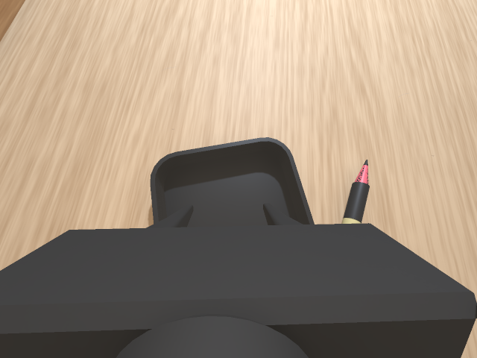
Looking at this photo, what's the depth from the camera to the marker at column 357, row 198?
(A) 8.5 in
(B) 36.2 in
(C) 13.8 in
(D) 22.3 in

(A)

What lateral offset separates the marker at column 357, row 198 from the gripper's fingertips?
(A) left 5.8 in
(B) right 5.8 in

(B)

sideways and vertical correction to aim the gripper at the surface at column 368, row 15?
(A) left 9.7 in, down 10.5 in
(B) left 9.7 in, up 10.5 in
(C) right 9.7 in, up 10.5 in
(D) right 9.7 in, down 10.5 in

(C)

